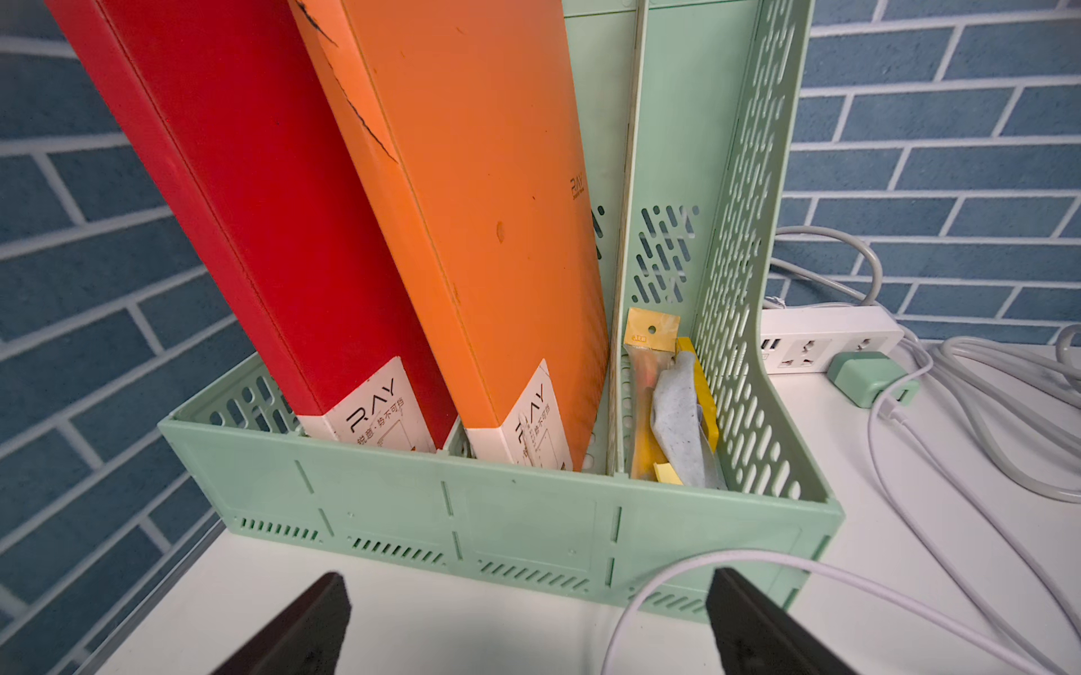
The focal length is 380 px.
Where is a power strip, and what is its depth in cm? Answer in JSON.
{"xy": [805, 333], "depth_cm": 32.5}
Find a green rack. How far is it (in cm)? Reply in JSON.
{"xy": [704, 64], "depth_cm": 28.1}
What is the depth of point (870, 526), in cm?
23.4
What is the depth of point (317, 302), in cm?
17.7
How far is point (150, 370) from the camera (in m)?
0.257
